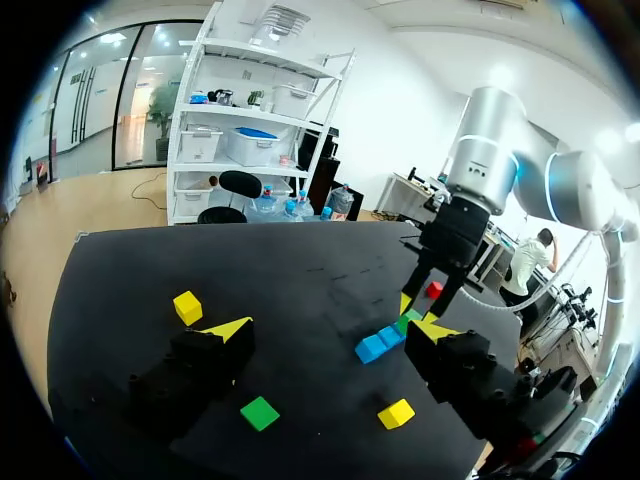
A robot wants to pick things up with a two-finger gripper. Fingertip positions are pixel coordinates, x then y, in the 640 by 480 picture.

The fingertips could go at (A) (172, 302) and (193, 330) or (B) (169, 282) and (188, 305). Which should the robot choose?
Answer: A

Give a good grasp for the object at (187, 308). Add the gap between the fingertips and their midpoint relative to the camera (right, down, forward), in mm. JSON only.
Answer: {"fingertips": [[172, 301], [195, 331]], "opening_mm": 62, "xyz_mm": [-201, 98, 224]}

